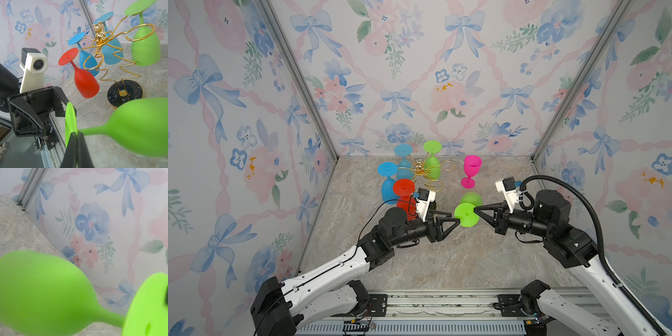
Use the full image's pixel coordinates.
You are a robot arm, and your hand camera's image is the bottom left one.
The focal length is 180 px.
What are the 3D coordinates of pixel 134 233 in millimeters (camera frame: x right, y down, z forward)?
(185, -61, 662)

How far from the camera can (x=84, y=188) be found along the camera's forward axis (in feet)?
2.463

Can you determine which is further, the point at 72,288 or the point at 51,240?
the point at 51,240

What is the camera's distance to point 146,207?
0.627 m

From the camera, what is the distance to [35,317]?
162mm

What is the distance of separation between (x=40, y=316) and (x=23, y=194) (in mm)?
772

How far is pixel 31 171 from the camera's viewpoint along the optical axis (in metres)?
0.827

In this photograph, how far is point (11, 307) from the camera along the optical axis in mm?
176

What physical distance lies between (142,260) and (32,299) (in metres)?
0.554

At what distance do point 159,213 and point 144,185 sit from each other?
0.102 m

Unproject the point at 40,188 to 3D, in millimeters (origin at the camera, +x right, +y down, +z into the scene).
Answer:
(-159, -232, 857)

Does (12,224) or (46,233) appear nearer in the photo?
(12,224)

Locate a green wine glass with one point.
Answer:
(36, 295)

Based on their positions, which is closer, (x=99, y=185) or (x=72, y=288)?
(x=72, y=288)

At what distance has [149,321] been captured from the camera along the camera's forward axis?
0.360 ft

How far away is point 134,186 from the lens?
25.40 inches

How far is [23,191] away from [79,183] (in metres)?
0.240

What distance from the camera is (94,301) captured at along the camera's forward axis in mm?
155
